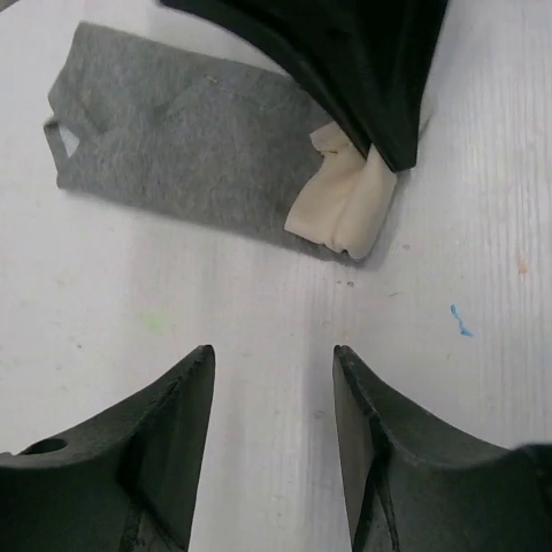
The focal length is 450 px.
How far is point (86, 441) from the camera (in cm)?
7.5
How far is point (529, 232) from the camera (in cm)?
19.9
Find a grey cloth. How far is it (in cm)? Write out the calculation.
Pixel: (192, 137)
Edges: (185, 219), (227, 61)
Size in pixels = sqrt((227 - 185)^2 + (219 - 61)^2) = 163 px
Actual size ≈ 9.2 cm
Depth = focal length * actual size / size in pixels = 450 * 9.2 / 163 = 25.4 cm
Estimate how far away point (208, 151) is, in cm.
24.6
